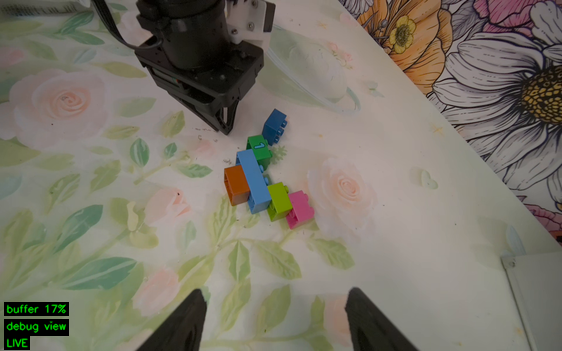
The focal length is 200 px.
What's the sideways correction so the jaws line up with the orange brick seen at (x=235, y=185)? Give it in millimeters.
left 44 millimetres

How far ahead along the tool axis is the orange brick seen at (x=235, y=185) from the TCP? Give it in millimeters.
123 millimetres

